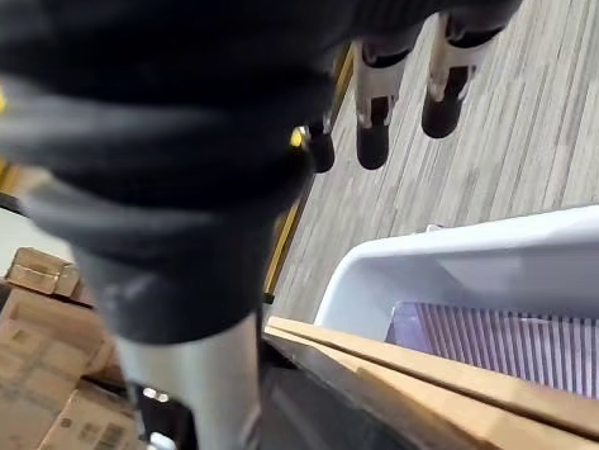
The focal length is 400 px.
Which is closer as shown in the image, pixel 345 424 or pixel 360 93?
pixel 345 424

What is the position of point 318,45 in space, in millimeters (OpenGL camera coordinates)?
(3, 27, -63)

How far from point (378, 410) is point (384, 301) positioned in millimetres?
238

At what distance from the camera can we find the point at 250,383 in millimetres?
80

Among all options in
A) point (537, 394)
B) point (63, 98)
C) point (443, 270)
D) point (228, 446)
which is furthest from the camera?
point (443, 270)

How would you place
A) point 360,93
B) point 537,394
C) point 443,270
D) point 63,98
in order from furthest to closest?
point 443,270 > point 360,93 > point 537,394 > point 63,98

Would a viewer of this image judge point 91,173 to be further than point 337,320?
No

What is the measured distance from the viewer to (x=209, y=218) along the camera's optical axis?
0.062m

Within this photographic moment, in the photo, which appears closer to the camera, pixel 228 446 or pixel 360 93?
pixel 228 446

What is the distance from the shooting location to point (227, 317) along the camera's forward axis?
0.072 metres

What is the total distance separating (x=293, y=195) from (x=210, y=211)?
0.047ft

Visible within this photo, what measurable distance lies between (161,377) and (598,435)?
0.328 feet

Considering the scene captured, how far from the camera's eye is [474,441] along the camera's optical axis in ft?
0.347

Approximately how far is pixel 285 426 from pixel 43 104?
106mm

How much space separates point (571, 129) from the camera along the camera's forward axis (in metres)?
0.825

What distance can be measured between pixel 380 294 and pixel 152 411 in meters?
0.279

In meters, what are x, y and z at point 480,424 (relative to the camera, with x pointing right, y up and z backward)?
(0.048, -0.053, -0.109)

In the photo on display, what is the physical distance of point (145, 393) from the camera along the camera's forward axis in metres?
0.075

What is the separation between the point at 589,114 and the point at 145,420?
0.953m

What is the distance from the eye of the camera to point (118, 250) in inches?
2.43

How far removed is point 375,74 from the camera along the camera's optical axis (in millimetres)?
148

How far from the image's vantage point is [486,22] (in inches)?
4.38

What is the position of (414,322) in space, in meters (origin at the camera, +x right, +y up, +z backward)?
(0.087, -0.074, -0.310)
